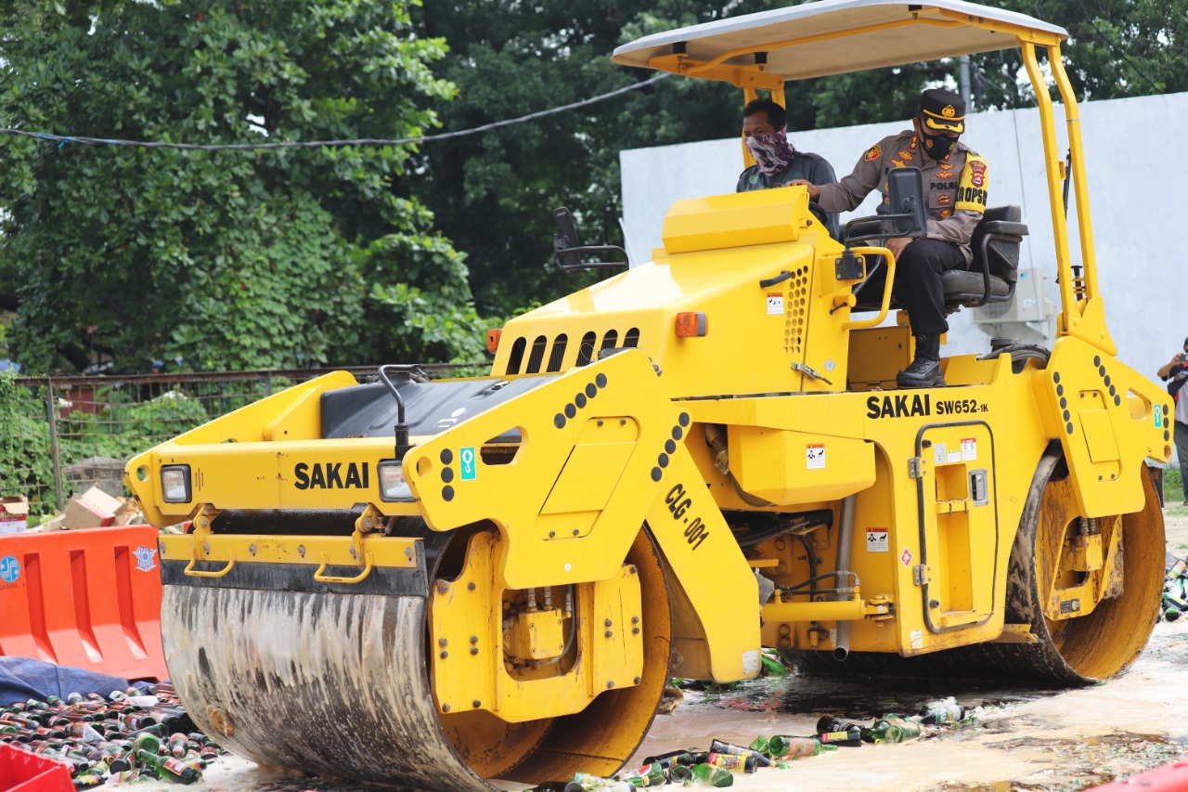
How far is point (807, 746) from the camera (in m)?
11.844
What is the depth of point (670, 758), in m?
11.562
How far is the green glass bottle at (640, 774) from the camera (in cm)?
1091.4
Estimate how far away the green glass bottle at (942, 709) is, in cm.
1297.7
